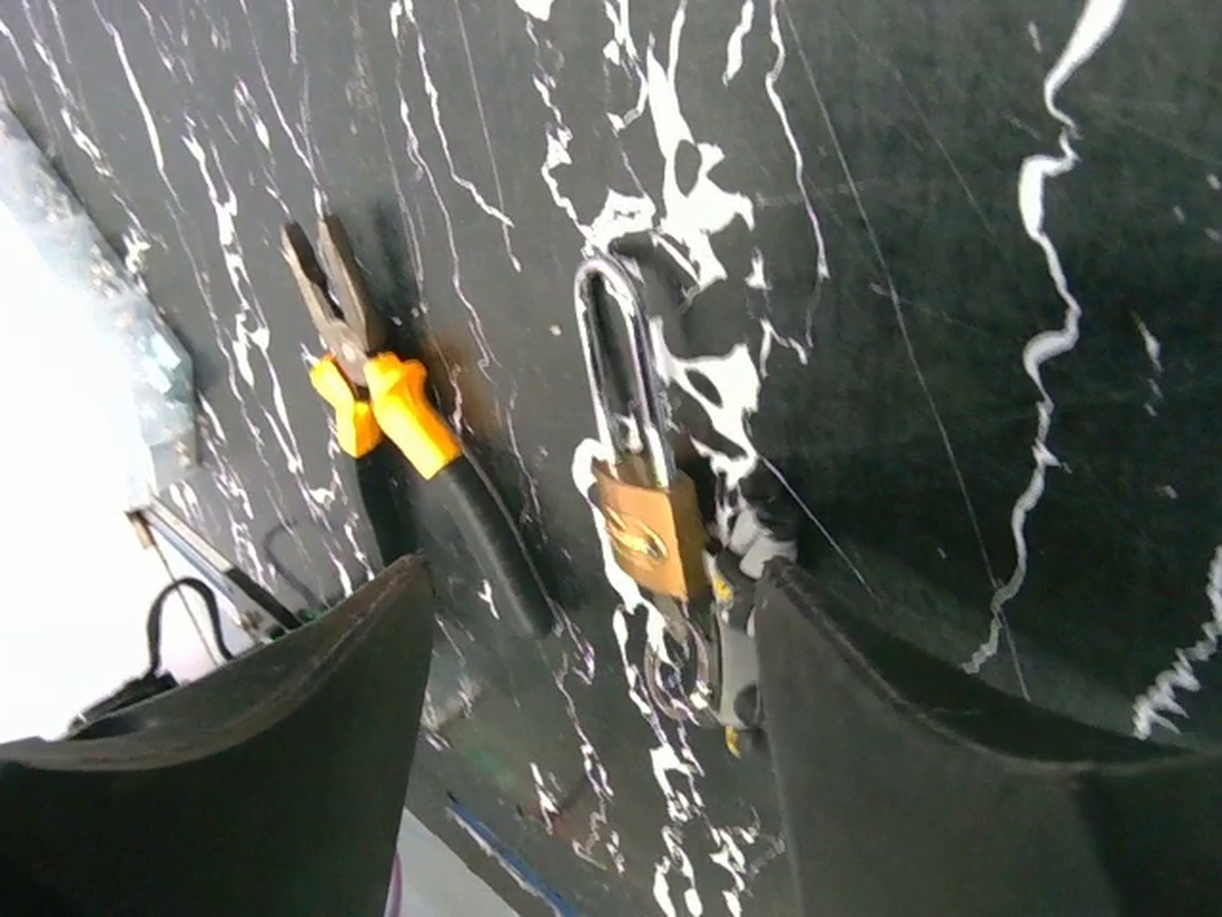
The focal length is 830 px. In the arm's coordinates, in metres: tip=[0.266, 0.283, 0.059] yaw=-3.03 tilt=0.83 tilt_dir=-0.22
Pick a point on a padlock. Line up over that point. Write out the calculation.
Padlock: pixel (646, 491)
Where the gripper would land: (715, 463)
Offset right in the picture: about -0.010 m
Offset up in the picture: about -0.008 m
Picture right, in the arm's axes = (cos(yaw), sin(yaw)) = (cos(-3.03), sin(-3.03)) = (-0.994, -0.111)
Picture up, in the arm's axes = (-sin(yaw), cos(yaw)) = (0.111, -0.994)
Move = offset right * picture right + offset up * picture up = -0.010 * (-0.994, -0.111) + (-0.008) * (0.111, -0.994) = (0.009, 0.009) m
Goal = tip + move = (0.266, 0.283) + (0.009, 0.009) = (0.275, 0.292) m
Distance to move = sqrt(0.009^2 + 0.009^2) = 0.013 m
Lined up already (within 0.02 m)? 0.013 < 0.02, so yes
